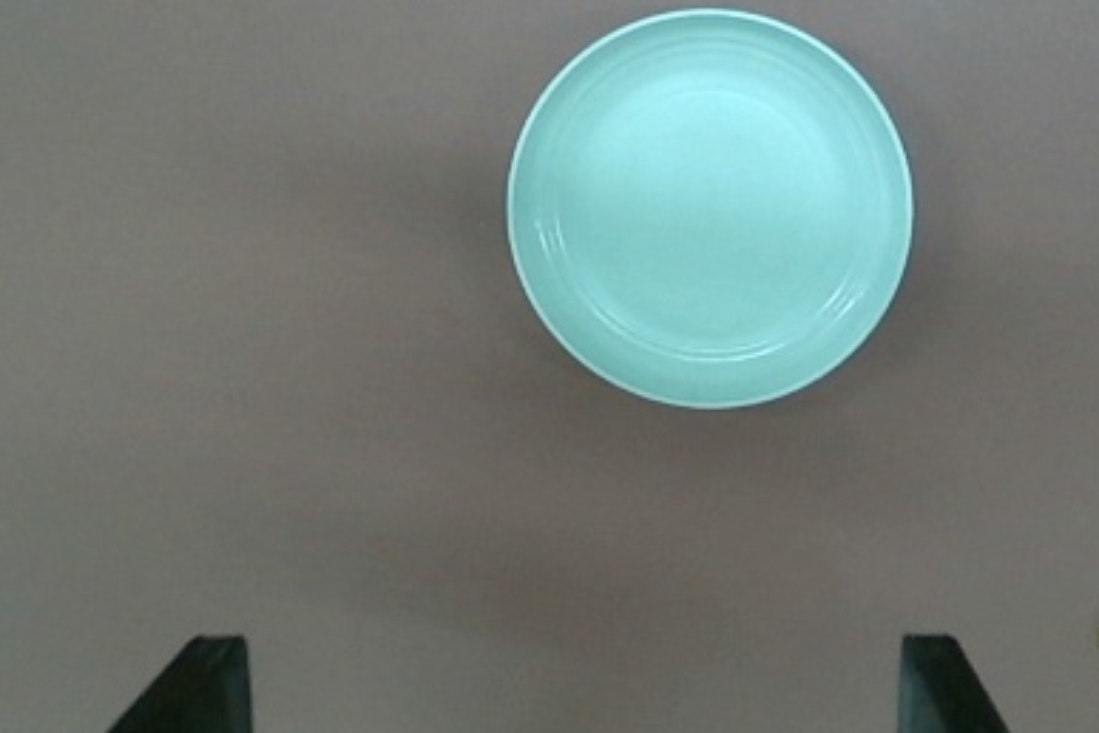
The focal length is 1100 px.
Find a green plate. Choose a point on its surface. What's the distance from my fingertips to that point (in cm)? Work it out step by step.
Where the fingertips would meet: at (578, 658), depth ≈ 16.4 cm
Green plate: at (711, 174), depth ≈ 54.9 cm
Ahead = object depth - fingertip depth = 54.9 - 16.4 = 38.5 cm
Right of the fingertips ≈ 4.2 cm
Down from the fingertips ≈ -9.6 cm
Total distance = √(ahead² + right² + down²) = √(38.5² + 4.2² + (-9.6)²) = 39.9 cm
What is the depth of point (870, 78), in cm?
53.9
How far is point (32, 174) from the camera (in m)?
0.587
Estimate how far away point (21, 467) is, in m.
0.625
